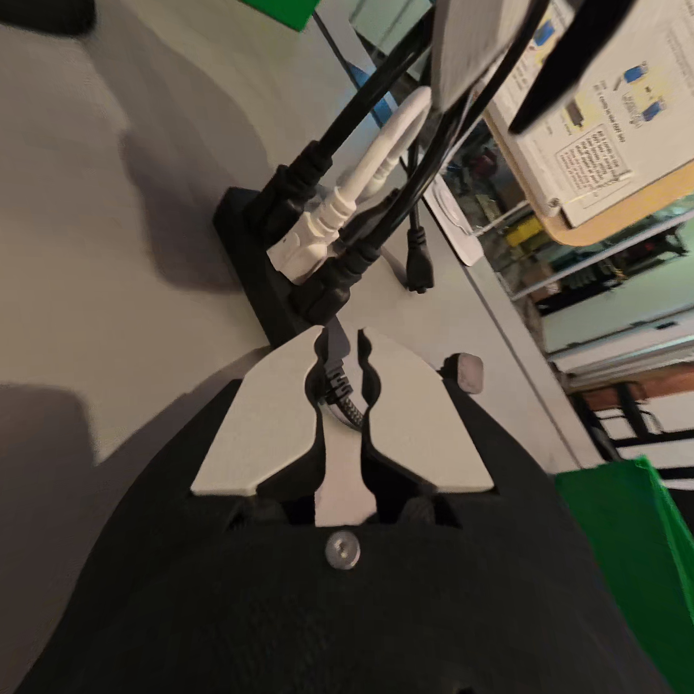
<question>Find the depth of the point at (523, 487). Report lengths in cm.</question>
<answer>Around 6.4 centimetres.</answer>
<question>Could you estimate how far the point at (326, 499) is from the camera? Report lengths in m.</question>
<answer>Close to 0.162 metres.</answer>
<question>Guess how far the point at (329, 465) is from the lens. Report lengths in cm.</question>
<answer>17.2 centimetres, roughly.</answer>
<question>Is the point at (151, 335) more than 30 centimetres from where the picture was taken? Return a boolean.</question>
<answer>False</answer>
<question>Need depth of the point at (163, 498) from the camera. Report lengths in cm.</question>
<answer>Estimated at 6.2 centimetres.</answer>
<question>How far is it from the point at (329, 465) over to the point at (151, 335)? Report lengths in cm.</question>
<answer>I get 11.6 centimetres.</answer>
